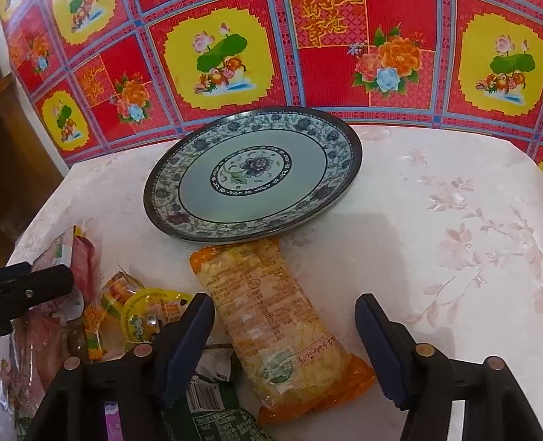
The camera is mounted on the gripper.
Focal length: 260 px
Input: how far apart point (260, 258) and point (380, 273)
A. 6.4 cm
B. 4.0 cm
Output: A.
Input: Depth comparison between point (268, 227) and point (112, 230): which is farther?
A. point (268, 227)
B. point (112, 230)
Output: B.
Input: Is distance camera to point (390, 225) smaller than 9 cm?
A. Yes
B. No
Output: B.
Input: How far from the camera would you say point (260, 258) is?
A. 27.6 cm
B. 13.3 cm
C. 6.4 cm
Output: B.
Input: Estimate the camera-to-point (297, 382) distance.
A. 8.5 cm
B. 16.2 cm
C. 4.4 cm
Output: A.
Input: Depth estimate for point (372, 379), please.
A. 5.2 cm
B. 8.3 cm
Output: B.
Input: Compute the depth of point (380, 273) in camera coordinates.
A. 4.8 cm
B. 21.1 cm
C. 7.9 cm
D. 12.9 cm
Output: D.
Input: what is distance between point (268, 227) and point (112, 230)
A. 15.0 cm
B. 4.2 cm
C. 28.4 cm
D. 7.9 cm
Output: A.
